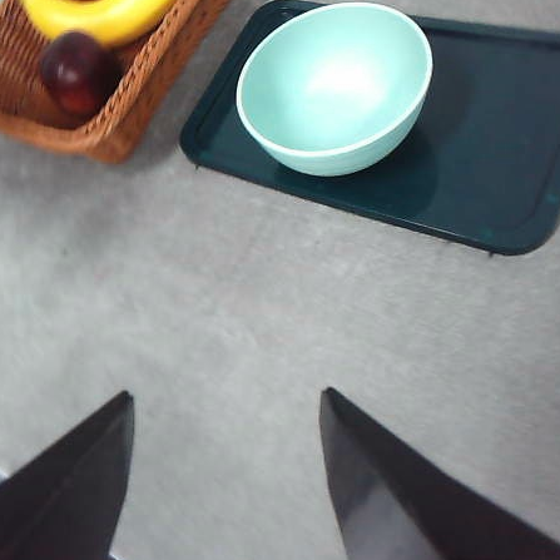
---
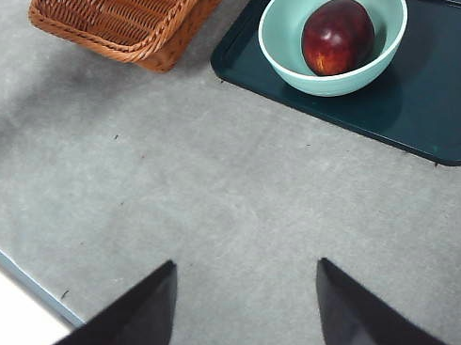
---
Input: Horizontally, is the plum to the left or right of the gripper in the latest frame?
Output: Right.
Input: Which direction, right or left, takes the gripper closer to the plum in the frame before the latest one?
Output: Left.
